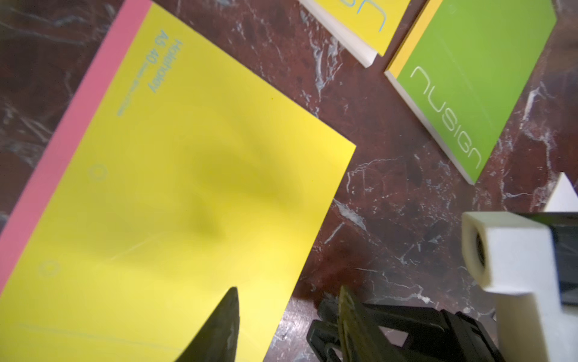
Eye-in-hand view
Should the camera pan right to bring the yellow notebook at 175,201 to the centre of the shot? no
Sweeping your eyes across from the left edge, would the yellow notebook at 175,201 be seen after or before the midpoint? before
